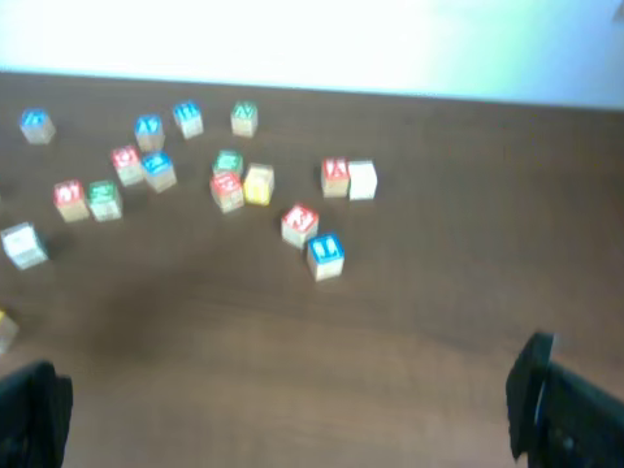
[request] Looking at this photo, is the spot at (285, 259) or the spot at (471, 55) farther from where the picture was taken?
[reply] the spot at (471, 55)
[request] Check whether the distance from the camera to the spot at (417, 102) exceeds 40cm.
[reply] yes
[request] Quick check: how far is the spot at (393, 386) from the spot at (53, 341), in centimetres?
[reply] 32.8cm
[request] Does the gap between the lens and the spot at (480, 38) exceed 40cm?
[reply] yes
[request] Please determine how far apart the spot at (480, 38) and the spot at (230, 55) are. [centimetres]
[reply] 36.4cm
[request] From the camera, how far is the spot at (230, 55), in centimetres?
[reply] 65.1cm
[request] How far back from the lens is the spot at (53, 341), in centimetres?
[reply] 39.0cm
